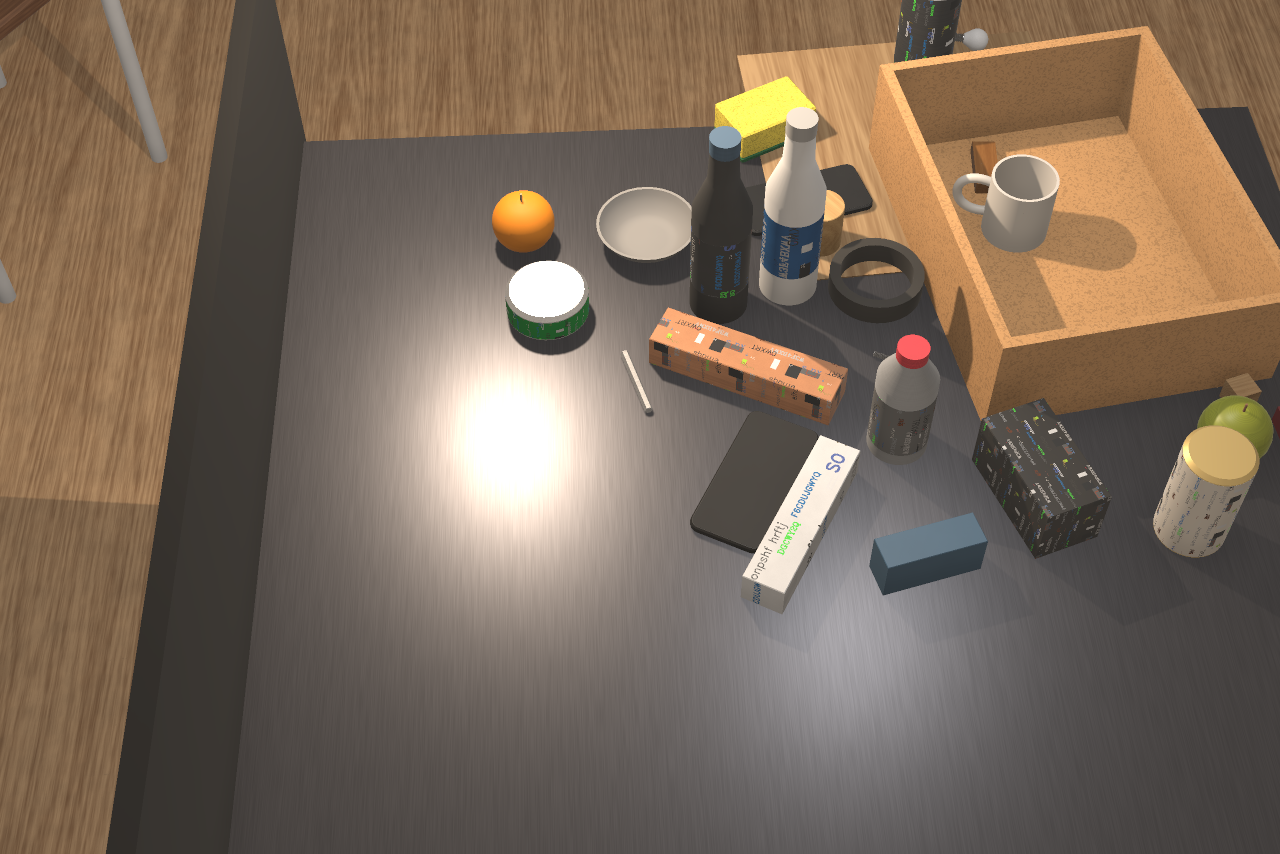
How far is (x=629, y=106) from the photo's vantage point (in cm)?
308.6

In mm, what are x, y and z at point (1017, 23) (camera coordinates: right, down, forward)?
(706, -754, 3215)

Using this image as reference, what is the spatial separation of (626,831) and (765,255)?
0.613 meters

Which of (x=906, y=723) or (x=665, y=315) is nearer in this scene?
(x=906, y=723)

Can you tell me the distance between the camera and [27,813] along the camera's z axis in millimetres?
2268

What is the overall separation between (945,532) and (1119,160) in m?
0.579

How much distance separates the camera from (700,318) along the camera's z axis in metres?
1.719

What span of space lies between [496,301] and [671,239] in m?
0.201

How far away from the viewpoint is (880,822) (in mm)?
1432

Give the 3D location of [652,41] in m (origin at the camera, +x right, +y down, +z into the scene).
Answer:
(0.023, -0.716, 3.193)

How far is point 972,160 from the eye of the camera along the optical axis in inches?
74.47

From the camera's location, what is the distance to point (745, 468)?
1.643 metres

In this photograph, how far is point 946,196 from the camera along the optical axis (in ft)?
5.585

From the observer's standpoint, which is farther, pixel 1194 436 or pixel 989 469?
pixel 989 469

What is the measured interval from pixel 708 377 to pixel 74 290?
151.1cm

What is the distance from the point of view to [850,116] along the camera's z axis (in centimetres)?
194.8

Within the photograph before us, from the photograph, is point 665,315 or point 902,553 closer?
point 902,553
